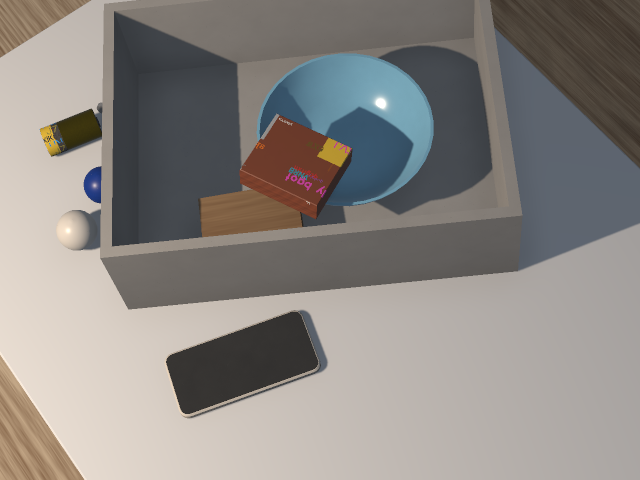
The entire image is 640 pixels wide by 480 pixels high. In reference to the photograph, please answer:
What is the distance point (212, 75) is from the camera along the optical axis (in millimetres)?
1494

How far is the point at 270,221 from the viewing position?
1.36 m

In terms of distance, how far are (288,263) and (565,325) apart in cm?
28.1

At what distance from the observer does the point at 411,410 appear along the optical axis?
129.6 cm

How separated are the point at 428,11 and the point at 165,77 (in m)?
0.30

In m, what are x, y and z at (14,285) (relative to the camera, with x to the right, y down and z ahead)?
(-0.320, 0.048, 1.401)

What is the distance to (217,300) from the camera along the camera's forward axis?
1369 mm

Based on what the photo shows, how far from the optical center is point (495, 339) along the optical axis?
132.1 cm

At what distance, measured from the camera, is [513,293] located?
1342 millimetres

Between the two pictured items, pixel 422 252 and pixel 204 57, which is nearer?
pixel 422 252

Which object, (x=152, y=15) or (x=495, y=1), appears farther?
(x=495, y=1)

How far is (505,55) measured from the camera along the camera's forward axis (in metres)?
1.47

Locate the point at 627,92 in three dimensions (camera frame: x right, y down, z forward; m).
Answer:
(0.397, -0.191, 1.727)

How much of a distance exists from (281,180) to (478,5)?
28.0 centimetres

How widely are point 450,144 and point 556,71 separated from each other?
0.50 meters

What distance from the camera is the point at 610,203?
137.7 cm

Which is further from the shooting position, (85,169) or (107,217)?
(85,169)

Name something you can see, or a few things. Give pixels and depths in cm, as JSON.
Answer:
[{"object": "ball", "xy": [76, 230], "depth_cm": 137.8}, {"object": "bowl", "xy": [358, 119], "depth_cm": 142.1}]
